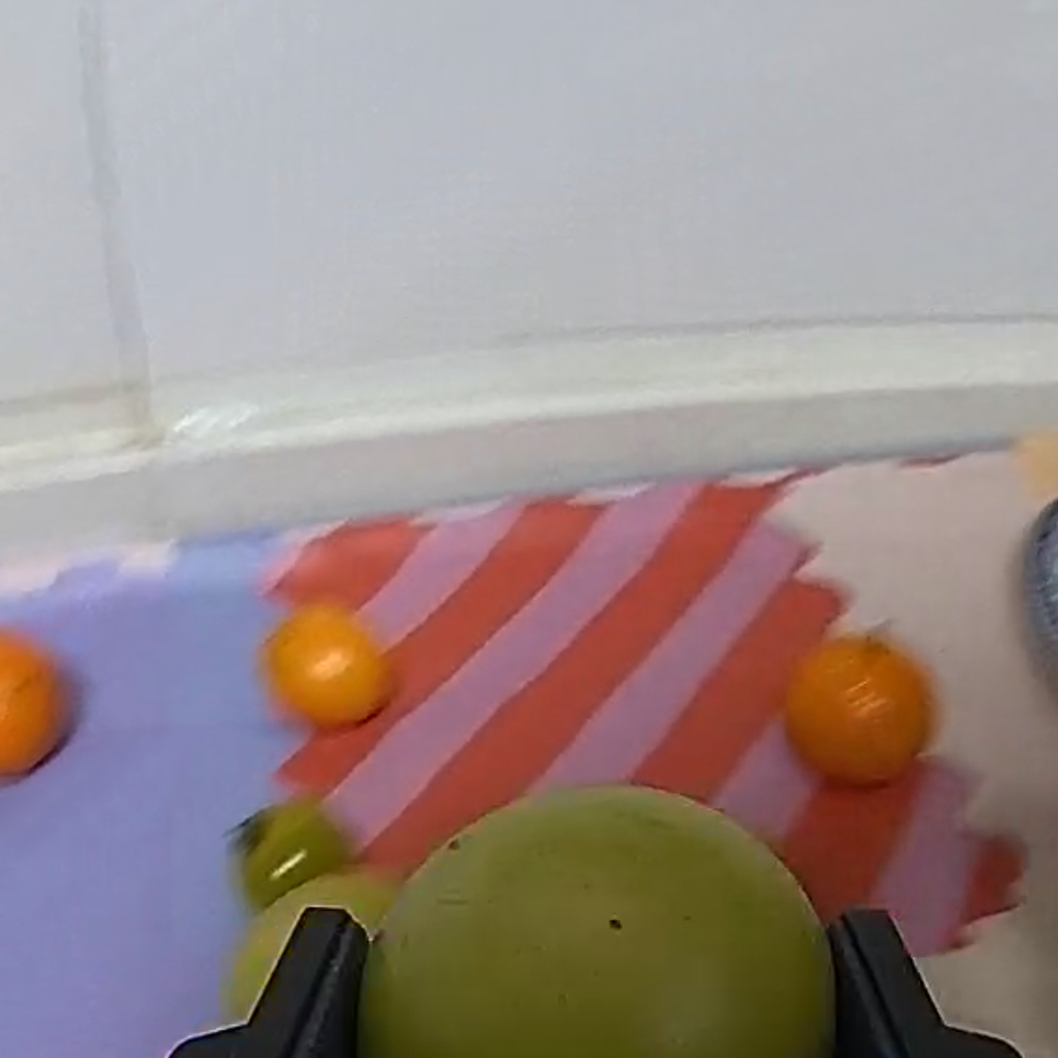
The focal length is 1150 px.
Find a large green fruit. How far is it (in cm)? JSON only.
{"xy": [600, 1014], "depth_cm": 9.1}
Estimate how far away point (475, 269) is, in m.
0.337
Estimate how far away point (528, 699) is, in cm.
31.5
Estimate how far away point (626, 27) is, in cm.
29.8
